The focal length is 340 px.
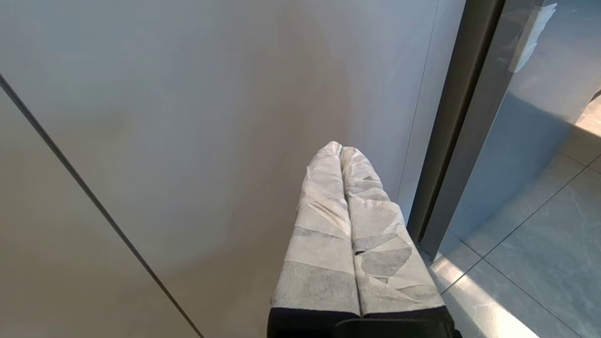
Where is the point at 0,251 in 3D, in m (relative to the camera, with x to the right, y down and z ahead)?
(-0.246, 0.068, 0.281)

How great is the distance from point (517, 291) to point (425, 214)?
329 millimetres

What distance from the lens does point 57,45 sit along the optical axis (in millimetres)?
227

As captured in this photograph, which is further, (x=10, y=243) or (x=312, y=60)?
(x=312, y=60)

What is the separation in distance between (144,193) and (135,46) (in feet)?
0.46

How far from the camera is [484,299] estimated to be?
0.84m

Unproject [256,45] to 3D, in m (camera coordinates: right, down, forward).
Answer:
(-0.041, -0.113, 0.312)

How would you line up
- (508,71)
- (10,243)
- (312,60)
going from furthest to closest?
1. (508,71)
2. (312,60)
3. (10,243)

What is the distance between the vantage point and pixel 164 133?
30.7cm

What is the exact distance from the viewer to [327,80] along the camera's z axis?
1.283 feet

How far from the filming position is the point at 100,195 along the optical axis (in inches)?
11.97

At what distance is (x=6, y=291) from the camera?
0.30 metres

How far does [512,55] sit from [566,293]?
71.0 centimetres

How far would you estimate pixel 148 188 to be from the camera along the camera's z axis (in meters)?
0.33

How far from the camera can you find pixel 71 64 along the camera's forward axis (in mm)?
237

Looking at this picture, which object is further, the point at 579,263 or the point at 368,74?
the point at 579,263

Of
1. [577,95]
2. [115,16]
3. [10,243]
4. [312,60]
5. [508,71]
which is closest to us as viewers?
[115,16]

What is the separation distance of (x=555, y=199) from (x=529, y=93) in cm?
66.1

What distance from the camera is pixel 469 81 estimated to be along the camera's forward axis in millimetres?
560

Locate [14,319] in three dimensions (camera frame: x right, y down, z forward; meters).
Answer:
(-0.273, 0.144, 0.326)

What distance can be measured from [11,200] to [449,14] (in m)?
0.53

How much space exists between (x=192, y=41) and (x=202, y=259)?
28.0 cm

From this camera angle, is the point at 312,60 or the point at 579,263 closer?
the point at 312,60
